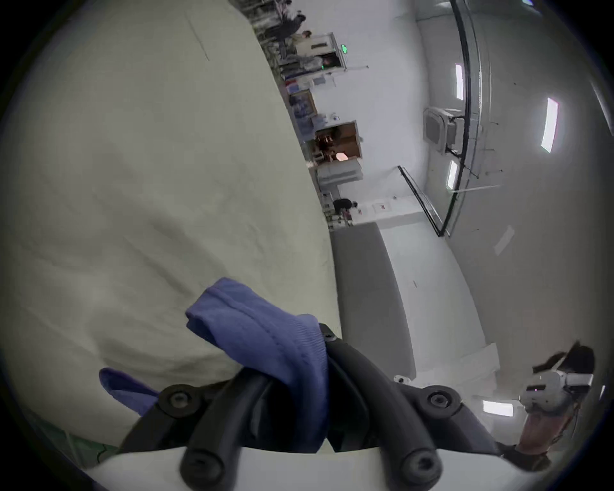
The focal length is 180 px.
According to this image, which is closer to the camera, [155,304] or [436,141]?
[155,304]

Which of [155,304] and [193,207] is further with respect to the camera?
[193,207]

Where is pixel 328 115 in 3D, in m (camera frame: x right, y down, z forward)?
(0.758, -4.737, 5.509)

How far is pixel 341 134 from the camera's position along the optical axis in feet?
20.944

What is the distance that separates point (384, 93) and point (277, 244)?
746.8 centimetres

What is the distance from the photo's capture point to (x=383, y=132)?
5.938m

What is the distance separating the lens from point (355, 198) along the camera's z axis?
857.6 centimetres

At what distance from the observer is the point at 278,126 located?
2.409 ft

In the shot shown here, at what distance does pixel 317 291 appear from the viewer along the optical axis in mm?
822

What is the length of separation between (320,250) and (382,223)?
8.046 meters

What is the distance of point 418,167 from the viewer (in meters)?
7.030

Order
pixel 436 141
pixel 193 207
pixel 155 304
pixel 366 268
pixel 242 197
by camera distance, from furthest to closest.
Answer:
1. pixel 436 141
2. pixel 366 268
3. pixel 242 197
4. pixel 193 207
5. pixel 155 304

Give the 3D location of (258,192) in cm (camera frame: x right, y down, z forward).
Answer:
(-12.0, -13.1, 42.5)

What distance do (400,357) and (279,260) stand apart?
1.111 meters

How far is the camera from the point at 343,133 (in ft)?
20.791

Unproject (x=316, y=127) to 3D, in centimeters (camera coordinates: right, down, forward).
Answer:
(30.3, -413.8, 548.2)

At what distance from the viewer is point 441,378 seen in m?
4.105

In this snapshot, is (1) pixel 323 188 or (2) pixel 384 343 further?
(1) pixel 323 188

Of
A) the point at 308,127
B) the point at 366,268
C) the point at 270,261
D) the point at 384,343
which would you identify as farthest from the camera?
the point at 308,127

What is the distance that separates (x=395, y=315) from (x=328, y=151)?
7523mm

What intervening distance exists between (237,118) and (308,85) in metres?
6.386

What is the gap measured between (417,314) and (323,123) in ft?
25.474

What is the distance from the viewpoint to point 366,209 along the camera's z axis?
852.9 centimetres
